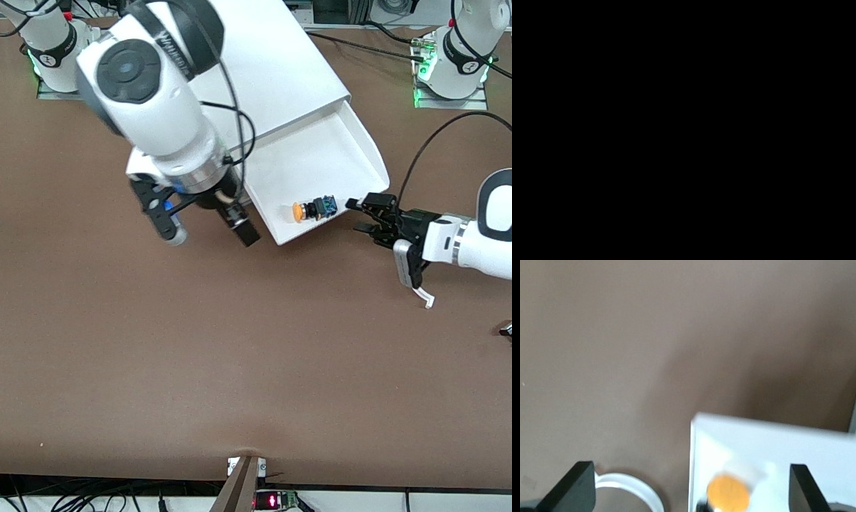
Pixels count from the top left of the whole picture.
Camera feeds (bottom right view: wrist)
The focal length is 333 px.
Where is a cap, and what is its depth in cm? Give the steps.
Pixel: (730, 494)
Edges: (706, 493), (749, 498)
Span in the image = sqrt((749 - 706)^2 + (498 - 493)^2) = 43 px
Physical span ≈ 3.8 cm
Distance = focal length * physical span / span in the image = 333 * 3.8 / 43 = 29.4 cm
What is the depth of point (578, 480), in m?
0.132
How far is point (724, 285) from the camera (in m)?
0.457
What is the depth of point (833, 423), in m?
0.498
